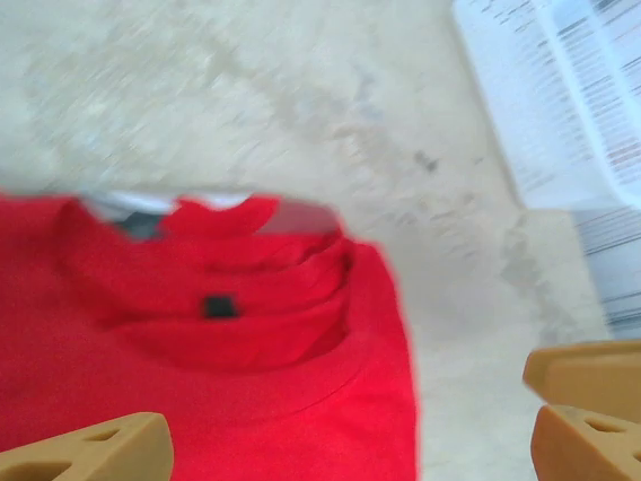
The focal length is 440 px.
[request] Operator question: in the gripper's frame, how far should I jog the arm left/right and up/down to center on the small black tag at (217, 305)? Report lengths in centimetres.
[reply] 5.7 cm left, then 2.6 cm down
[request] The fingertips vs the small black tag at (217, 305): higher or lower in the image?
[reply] lower
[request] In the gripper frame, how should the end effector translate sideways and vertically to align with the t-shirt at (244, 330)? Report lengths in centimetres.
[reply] 4.5 cm left, then 3.7 cm down
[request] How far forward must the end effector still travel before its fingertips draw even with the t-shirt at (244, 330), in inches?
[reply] ~3.6 in
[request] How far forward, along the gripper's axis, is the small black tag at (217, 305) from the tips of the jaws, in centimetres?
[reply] ~9.5 cm
